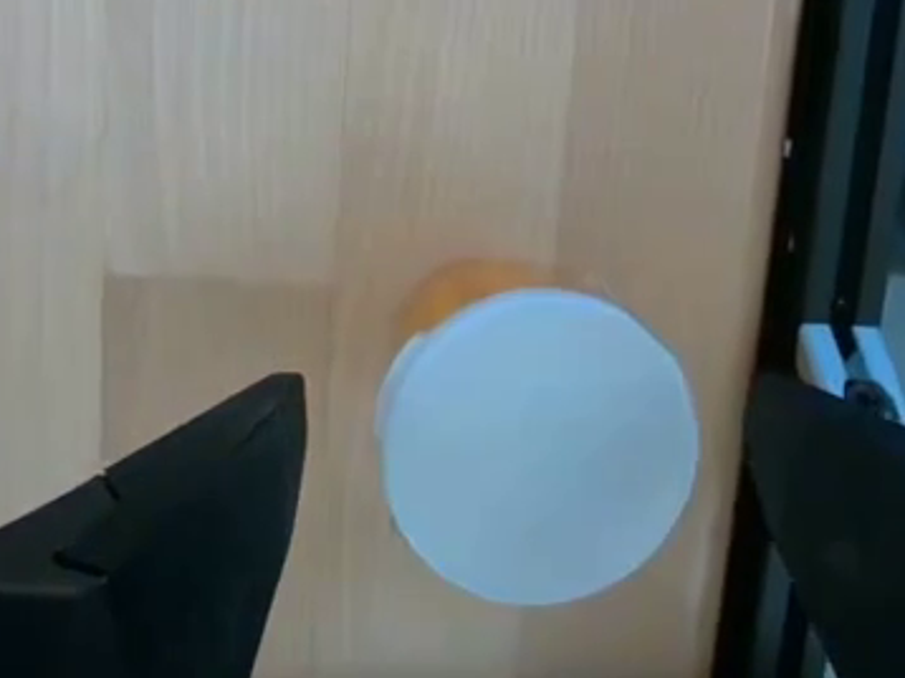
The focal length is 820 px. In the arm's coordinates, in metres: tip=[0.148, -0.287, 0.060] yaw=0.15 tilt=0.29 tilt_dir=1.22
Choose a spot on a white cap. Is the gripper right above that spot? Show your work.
White cap: at (544, 443)
Spot straight below the gripper: (522, 419)
Offset right in the picture ≈ 0.004 m
Offset up in the picture ≈ -0.003 m
Picture right, in the arm's axes = (cos(yaw), sin(yaw)) = (cos(0.15), sin(0.15)) = (0.989, 0.149)
Picture up, in the arm's axes = (-sin(yaw), cos(yaw)) = (-0.149, 0.989)
Move = offset right × picture right + offset up × picture up = 0.004 × (0.989, 0.149) + (-0.003) × (-0.149, 0.989) = (0.004, -0.002) m
Target = tip + move = (0.148, -0.287) + (0.004, -0.002) = (0.152, -0.289) m
Distance to move = √(0.004² + (-0.002)²) = 0.004 m
Lined up (within 0.02 m)? 0.004 < 0.02, so yes
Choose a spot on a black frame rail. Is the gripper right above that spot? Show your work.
Black frame rail: at (845, 115)
Spot straight below the gripper: (522, 419)
Offset right in the picture ≈ 0.085 m
Offset up in the picture ≈ 0.047 m
Picture right, in the arm's axes = (cos(yaw), sin(yaw)) = (cos(0.15), sin(0.15)) = (0.989, 0.149)
Picture up, in the arm's axes = (-sin(yaw), cos(yaw)) = (-0.149, 0.989)
Move = offset right × picture right + offset up × picture up = 0.085 × (0.989, 0.149) + 0.047 × (-0.149, 0.989) = (0.077, 0.059) m
Target = tip + move = (0.148, -0.287) + (0.077, 0.059) = (0.225, -0.228) m
Distance to move = √(0.077² + 0.059²) = 0.097 m
Lined up (within 0.02 m)? 0.097 ≥ 0.02, so no
